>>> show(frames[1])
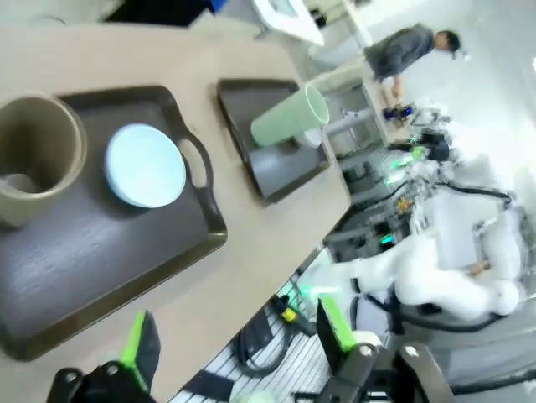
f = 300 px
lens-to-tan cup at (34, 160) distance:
257 millimeters
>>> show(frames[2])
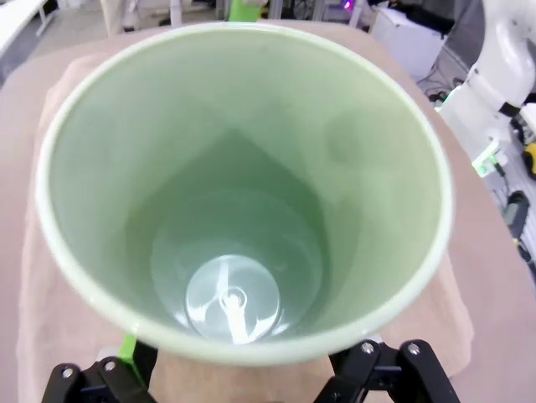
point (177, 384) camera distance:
157 millimeters
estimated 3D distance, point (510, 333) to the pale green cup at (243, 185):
288 millimeters
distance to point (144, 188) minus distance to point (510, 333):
-83 millimeters
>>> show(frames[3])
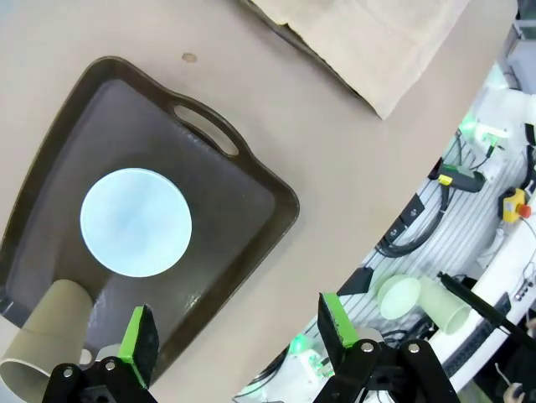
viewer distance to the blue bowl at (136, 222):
283 millimeters
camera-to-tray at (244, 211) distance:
364 millimeters
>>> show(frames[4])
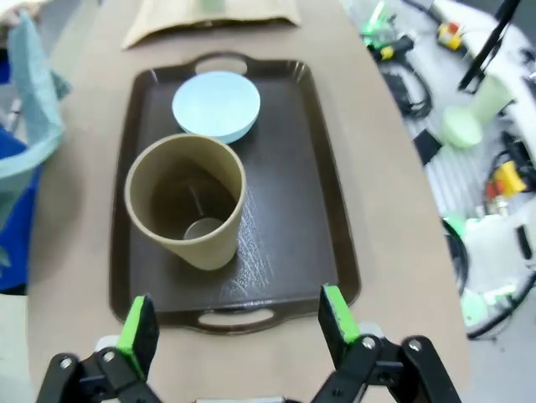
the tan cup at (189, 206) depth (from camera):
324 millimeters
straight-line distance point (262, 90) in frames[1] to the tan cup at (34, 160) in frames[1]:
603 millimeters
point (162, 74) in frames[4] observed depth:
448 millimeters
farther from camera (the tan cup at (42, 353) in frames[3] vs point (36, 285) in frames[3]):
point (36, 285) in frames[3]
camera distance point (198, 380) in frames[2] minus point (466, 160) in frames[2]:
-147 millimeters
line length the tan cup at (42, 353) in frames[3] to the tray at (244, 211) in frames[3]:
275 millimeters
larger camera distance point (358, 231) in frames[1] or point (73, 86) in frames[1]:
point (358, 231) in frames[1]
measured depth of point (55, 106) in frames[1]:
193 millimeters
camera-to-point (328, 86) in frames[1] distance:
2433 millimeters
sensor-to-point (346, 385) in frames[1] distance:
87 millimeters
